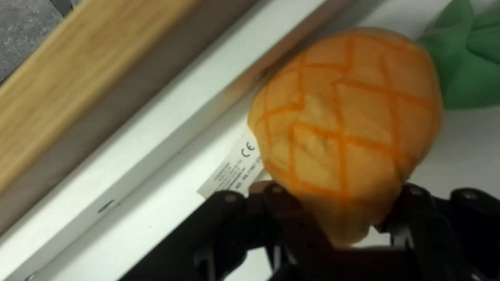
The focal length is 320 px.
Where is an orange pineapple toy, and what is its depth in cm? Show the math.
Pixel: (353, 115)
Edge pixels: (295, 57), (407, 178)
Size in the image = sqrt((407 - 295)^2 + (178 - 57)^2) = 165 px
Physical size ≈ 6.3 cm
Depth = focal length * physical size / size in the image = 320 * 6.3 / 165 = 12.2 cm
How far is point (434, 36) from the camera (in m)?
0.155
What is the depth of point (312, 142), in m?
0.116
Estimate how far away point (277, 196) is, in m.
0.123
